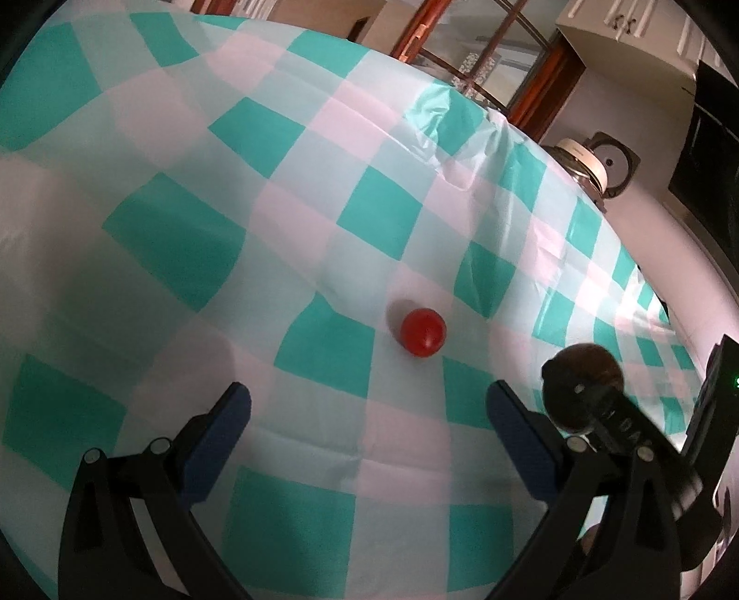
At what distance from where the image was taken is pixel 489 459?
159 mm

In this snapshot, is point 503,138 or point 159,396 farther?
point 503,138

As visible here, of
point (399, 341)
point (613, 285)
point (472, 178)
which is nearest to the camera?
point (399, 341)

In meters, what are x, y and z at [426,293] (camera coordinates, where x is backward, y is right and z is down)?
(-0.228, 0.045, -0.005)

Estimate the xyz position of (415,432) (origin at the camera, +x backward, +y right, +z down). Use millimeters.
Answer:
(-153, 27, 77)

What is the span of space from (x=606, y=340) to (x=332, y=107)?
16.32 inches

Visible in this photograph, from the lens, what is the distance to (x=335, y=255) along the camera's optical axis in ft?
0.64

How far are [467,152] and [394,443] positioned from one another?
0.23m

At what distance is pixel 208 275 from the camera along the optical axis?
0.11 meters

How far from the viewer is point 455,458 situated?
0.491ft

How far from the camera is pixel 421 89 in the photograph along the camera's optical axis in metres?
0.19

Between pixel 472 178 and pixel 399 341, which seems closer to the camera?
pixel 399 341

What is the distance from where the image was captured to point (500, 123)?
201mm

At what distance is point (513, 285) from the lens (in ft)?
0.82

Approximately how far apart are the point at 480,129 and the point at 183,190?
229 millimetres

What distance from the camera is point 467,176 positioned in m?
0.23

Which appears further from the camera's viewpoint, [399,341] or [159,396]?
[399,341]

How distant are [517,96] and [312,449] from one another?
1.65 metres

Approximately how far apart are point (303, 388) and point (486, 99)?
5.189 ft

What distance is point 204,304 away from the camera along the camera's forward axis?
11.3 centimetres

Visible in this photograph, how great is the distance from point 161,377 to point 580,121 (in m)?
1.61

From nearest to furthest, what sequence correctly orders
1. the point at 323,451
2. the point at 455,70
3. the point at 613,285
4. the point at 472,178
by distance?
the point at 323,451 → the point at 472,178 → the point at 613,285 → the point at 455,70

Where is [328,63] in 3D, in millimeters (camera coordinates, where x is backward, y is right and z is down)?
(-169, -32, -188)
